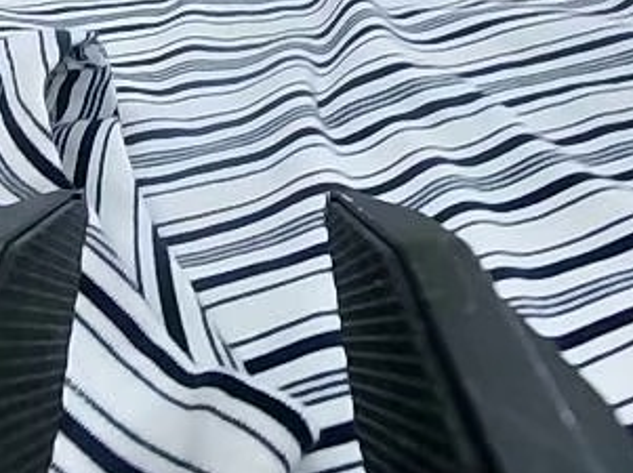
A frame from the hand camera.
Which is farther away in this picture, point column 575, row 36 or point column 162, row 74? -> point column 575, row 36
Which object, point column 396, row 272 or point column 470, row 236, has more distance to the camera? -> point column 470, row 236
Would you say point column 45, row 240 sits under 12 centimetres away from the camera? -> yes
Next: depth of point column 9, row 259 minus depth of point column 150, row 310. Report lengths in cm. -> about -5.1 centimetres
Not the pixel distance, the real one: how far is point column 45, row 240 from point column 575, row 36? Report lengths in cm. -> about 21.3 centimetres
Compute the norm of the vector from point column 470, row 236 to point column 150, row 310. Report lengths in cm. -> about 7.8 centimetres
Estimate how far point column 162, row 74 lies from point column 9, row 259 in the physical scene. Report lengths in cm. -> about 12.5 centimetres
